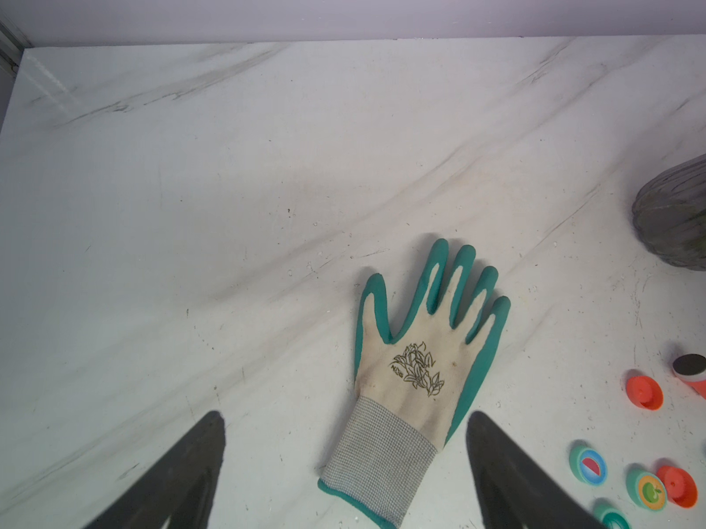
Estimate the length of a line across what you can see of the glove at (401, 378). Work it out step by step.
Real span ~ 10.2 cm
Opposite edges: (355, 364), (472, 401)
Span in pixels = sqrt((472 - 355)**2 + (401 - 364)**2) = 123 px
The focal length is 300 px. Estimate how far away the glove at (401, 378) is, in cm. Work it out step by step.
Distance = focal length * real span / span in pixels = 300 * 10.2 / 123 = 24.9 cm
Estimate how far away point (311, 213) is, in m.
0.303
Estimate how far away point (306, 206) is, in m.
0.305
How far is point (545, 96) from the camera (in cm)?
36.7
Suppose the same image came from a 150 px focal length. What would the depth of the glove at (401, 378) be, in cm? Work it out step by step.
Distance = focal length * real span / span in pixels = 150 * 10.2 / 123 = 12.4 cm
